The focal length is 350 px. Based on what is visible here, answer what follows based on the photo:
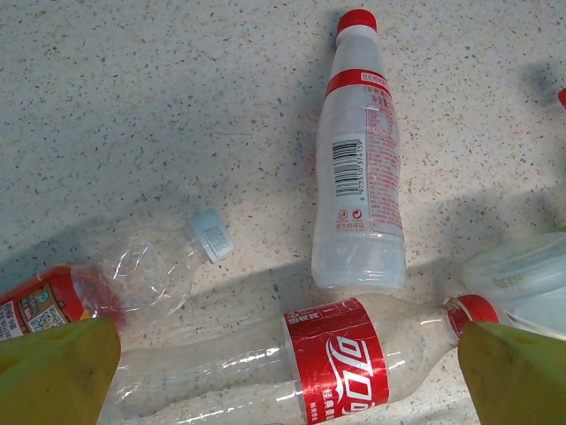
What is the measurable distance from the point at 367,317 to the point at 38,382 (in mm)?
156

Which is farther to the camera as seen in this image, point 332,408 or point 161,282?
point 161,282

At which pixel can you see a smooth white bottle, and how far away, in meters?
[358, 176], 0.200 meters

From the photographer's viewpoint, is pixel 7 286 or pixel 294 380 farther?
pixel 7 286

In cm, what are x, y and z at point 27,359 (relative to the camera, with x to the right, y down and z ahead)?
(-5.1, 2.9, 6.8)

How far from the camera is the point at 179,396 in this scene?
222mm

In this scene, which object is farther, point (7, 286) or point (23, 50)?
point (23, 50)

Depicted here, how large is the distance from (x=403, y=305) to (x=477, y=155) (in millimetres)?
144

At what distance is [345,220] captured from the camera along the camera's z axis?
0.19 meters

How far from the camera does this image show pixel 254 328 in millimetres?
212

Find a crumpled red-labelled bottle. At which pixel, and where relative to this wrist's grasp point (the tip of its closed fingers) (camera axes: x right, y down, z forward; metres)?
(331, 363), offset (0.023, 0.043, 0.081)

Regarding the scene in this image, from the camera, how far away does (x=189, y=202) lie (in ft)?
0.81

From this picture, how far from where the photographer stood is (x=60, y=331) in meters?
0.08

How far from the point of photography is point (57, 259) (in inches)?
9.12

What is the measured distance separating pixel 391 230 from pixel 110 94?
22.3 centimetres

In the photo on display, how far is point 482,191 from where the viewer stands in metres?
0.27

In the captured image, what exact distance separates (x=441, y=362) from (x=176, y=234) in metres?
0.20

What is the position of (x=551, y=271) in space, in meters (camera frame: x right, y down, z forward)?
(0.150, 0.033, 0.190)

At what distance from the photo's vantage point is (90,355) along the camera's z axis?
82 mm
